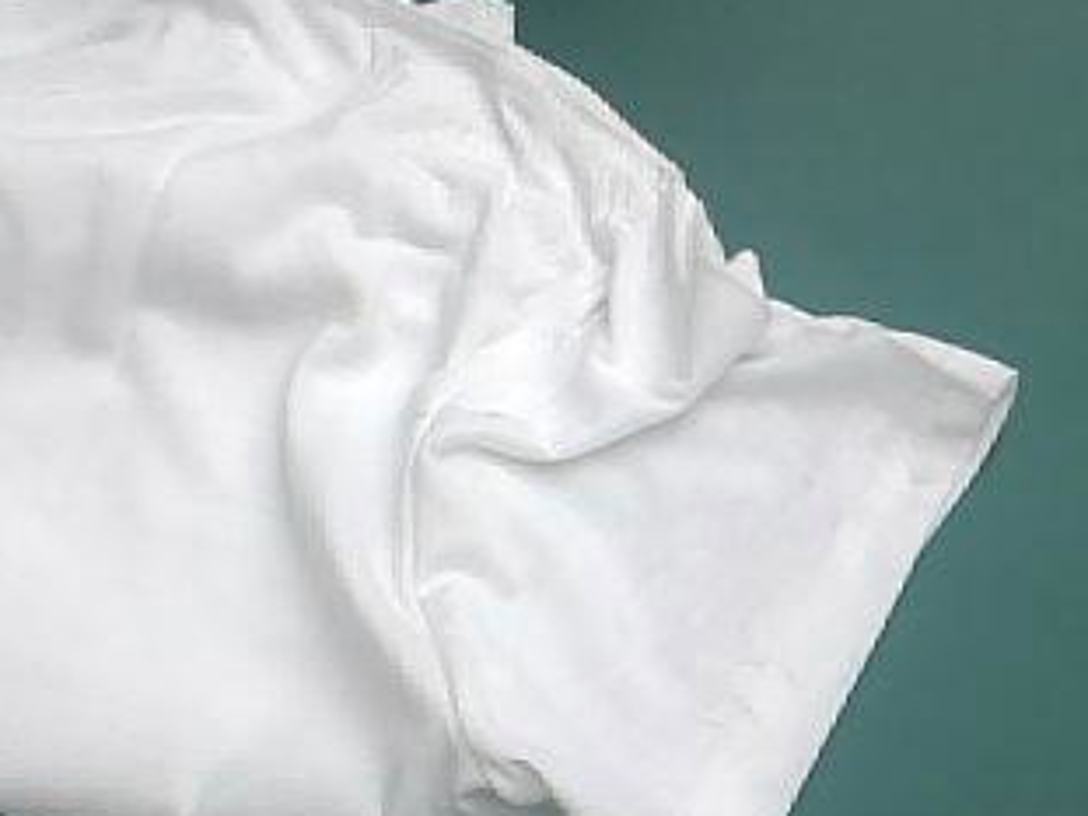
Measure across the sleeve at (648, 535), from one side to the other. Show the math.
Real size ~ 12.9 cm
Opposite edges: (447, 421), (864, 658)
Size in the image = sqrt((864 - 447)**2 + (658 - 421)**2) = 480 px
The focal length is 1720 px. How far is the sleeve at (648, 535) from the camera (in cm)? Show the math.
Distance = focal length * real size / size in the image = 1720 * 12.9 / 480 = 46.2 cm
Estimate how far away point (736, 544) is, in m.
0.465
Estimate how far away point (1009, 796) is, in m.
0.438
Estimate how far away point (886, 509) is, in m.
0.469
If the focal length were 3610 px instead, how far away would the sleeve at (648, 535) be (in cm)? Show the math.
Distance = focal length * real size / size in the image = 3610 * 12.9 / 480 = 97.0 cm
